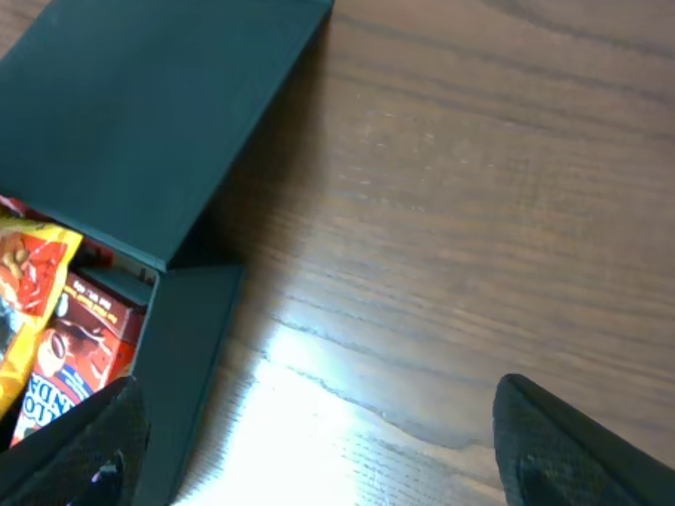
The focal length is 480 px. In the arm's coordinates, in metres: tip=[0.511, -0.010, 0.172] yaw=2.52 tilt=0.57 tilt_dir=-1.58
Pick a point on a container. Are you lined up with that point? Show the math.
Container: pixel (153, 106)
Where the gripper would land: (429, 309)
Offset right in the picture ≈ -0.147 m
Offset up in the picture ≈ 0.114 m
Picture right, in the arm's axes = (cos(yaw), sin(yaw)) = (cos(2.52), sin(2.52)) = (-0.813, 0.582)
Picture up, in the arm's axes = (-sin(yaw), cos(yaw)) = (-0.582, -0.813)
Move = offset right × picture right + offset up × picture up = -0.147 × (-0.813, 0.582) + 0.114 × (-0.582, -0.813) = (0.053, -0.178) m
Goal = tip + move = (0.511, -0.010) + (0.053, -0.178) = (0.564, -0.188) m
Distance to move = √(0.053² + (-0.178)²) = 0.186 m
Lined up (within 0.02 m)? 0.186 ≥ 0.02, so no
